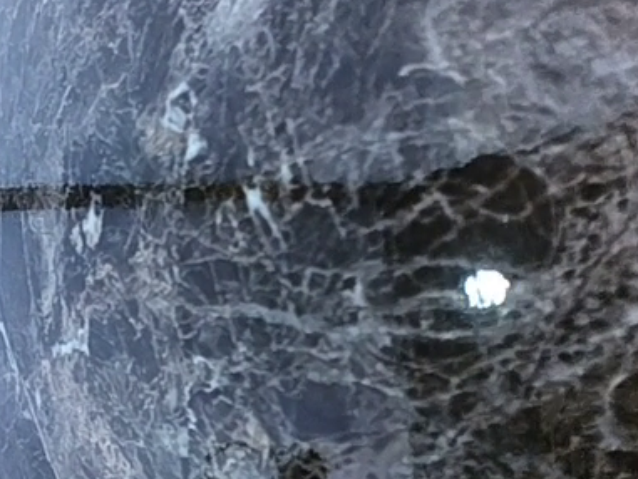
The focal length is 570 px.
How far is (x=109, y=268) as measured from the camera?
13.7 centimetres

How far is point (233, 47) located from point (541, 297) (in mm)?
63

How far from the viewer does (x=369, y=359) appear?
73mm

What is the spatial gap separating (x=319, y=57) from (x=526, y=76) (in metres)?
0.031

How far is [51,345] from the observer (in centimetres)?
18.5

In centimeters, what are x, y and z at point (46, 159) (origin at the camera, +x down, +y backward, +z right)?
(-2.8, -17.6, -9.1)

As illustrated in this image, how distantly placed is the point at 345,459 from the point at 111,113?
0.098m

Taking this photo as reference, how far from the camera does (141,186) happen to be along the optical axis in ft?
0.394

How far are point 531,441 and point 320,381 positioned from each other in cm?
3.3

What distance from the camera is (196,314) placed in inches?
4.15

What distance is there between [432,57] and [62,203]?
0.449ft

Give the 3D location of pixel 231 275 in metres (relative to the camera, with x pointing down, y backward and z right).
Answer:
(0.006, -0.095, -0.015)

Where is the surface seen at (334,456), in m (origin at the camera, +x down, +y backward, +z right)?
(0.031, -0.078, 0.003)

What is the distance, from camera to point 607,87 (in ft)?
0.158

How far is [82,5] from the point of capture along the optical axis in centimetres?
14.4

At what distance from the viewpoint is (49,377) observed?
19.0 cm

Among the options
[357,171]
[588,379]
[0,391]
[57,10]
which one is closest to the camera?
[588,379]

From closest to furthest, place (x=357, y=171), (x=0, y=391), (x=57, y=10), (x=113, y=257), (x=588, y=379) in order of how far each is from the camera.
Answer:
(x=588, y=379) < (x=357, y=171) < (x=113, y=257) < (x=57, y=10) < (x=0, y=391)

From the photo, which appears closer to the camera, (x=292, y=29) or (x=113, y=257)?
(x=292, y=29)

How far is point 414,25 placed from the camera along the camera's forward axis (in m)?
0.064

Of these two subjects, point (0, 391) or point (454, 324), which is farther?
point (0, 391)

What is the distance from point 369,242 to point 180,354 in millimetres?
57

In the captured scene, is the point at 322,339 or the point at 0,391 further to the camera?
the point at 0,391
